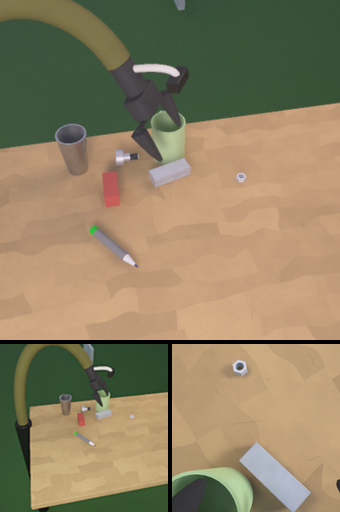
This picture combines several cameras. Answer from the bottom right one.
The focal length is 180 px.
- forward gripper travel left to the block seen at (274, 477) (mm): 65
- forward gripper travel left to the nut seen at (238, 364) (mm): 165
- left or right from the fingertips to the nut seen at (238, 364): left
